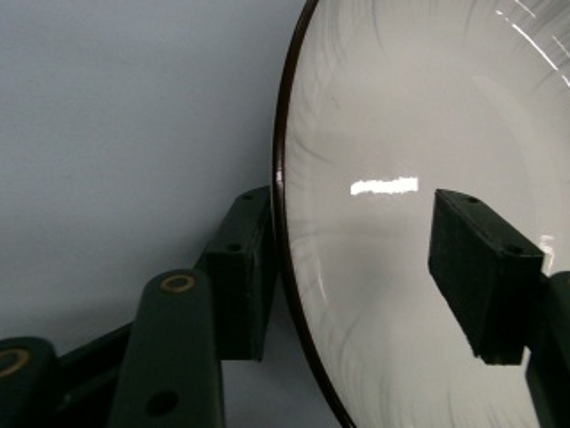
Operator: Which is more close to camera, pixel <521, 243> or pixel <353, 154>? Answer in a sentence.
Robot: Pixel <521, 243> is in front.
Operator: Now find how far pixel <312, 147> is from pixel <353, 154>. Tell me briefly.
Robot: About 1.6 cm.
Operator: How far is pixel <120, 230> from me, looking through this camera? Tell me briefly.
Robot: About 9.4 cm from the camera.
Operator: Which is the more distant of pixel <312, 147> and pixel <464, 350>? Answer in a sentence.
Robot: I think pixel <464, 350>.
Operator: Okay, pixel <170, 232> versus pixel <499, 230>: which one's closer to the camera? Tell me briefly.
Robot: Going with pixel <499, 230>.
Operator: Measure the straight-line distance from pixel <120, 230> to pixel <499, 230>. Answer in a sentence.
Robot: That's roughly 8.4 cm.
